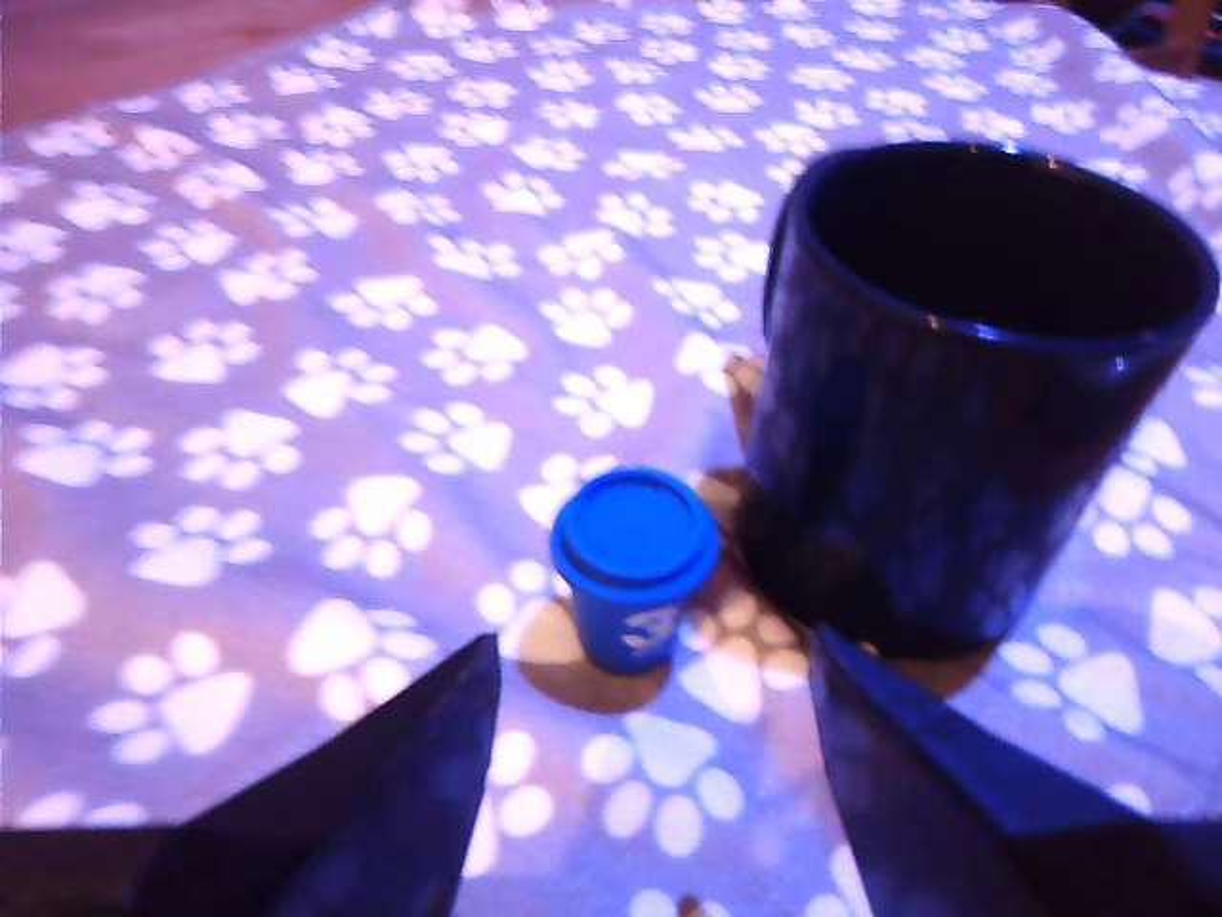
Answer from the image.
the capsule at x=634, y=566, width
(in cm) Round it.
Approximately 3 centimetres.

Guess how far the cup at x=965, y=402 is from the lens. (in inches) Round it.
The camera is 6 inches from the cup at x=965, y=402.

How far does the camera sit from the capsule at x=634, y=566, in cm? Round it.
Maybe 17 centimetres.

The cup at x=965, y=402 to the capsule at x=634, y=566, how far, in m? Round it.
Approximately 0.07 metres.

